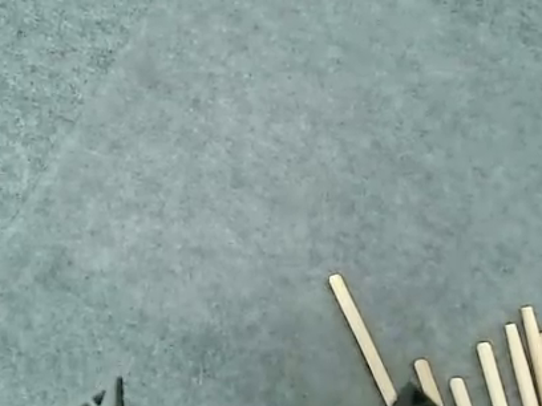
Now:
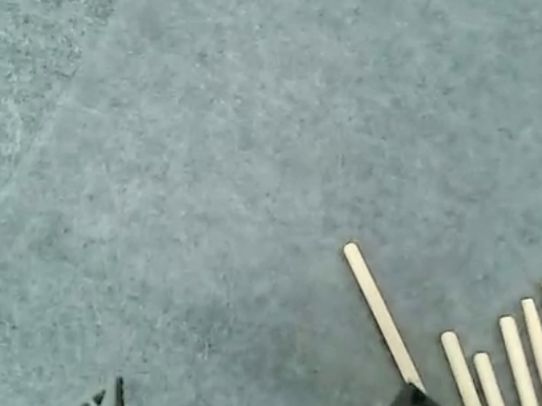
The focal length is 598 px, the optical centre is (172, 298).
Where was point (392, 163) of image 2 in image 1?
[373, 200]
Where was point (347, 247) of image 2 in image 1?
[332, 278]
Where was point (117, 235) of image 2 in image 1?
[116, 268]
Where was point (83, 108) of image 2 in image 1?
[85, 150]
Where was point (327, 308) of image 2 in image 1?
[314, 335]
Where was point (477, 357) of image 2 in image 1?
[453, 382]
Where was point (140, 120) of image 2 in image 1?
[138, 160]
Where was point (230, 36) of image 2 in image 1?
[222, 84]
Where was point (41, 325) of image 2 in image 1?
[45, 352]
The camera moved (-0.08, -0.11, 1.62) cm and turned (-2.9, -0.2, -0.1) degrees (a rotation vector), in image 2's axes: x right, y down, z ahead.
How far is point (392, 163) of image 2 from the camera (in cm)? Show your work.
Match in image 1: (373, 200)
Lens distortion: small
Corrected for the turn = (373, 200) rotated by (2.9, 0.2, 0.1) degrees = (377, 169)
Shift in x = 377 - 392 = -15 px
Pixels from centre = 377 - 172 = 205 px
Depth = (focal length * move right - pixels from centre * move ahead) / shift = (598 * (-0.08) - 205 * 1.62) / (-15) = (-47.84 - 332.1) / (-15) = -379.94 / (-15) = 25.3 cm
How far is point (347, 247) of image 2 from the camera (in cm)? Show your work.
Match in image 1: (332, 278)
Lens distortion: small
Corrected for the turn = (332, 278) rotated by (2.9, 0.2, 0.1) degrees = (335, 248)
Shift in x = 335 - 347 = -12 px
Pixels from centre = 335 - 172 = 163 px
Depth = (focal length * move right - pixels from centre * move ahead) / shift = (598 * (-0.08) - 163 * 1.62) / (-12) = (-47.84 - 264.06) / (-12) = -311.9 / (-12) = 26.0 cm
